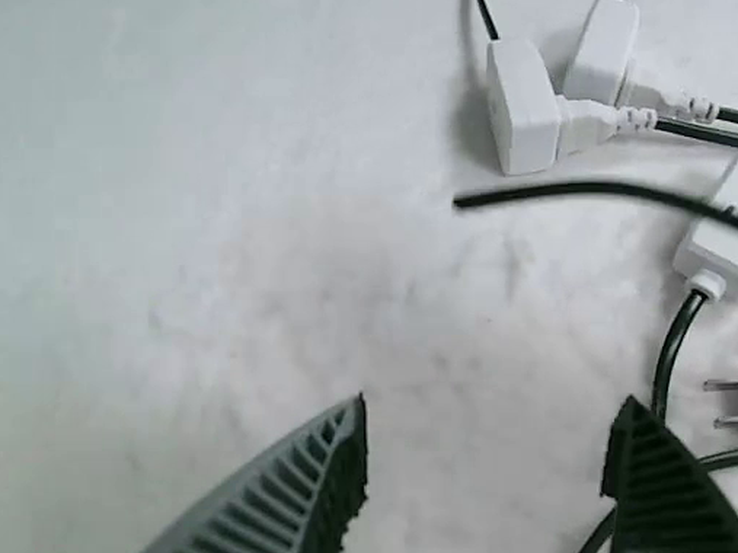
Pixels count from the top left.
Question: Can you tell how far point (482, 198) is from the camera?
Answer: 25.7 centimetres

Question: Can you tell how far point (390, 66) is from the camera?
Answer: 30.1 centimetres

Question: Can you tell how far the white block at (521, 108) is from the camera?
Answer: 23.8 centimetres

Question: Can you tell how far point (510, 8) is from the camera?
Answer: 31.0 centimetres

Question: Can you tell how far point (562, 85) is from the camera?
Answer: 25.4 centimetres

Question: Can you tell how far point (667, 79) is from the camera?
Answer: 27.4 centimetres

